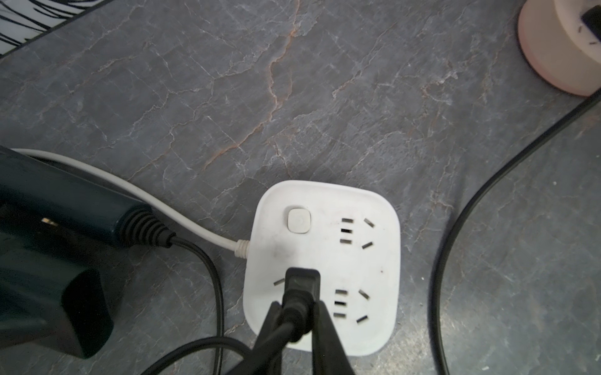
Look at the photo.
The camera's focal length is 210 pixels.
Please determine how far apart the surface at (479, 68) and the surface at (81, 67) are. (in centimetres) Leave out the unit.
35.3
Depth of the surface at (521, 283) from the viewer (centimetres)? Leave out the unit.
16.3
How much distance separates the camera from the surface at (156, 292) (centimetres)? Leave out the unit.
15.7
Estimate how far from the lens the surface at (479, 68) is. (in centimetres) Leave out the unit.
19.0
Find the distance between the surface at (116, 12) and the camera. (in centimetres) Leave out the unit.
19.2
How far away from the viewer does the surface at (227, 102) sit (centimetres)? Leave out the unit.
18.1
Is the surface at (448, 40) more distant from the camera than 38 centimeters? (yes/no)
no
